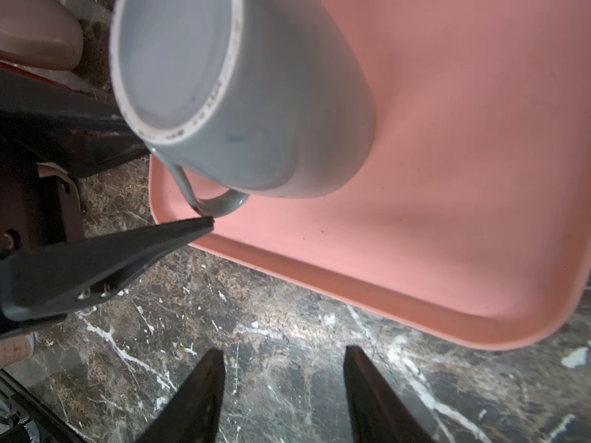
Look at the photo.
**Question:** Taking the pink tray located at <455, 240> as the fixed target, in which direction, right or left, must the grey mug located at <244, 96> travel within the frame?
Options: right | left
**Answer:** right

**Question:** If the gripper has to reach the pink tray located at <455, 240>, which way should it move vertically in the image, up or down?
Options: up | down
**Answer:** up

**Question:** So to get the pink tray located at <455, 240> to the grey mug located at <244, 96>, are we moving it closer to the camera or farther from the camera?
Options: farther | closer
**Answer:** closer

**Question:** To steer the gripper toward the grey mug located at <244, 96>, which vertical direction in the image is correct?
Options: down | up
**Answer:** up

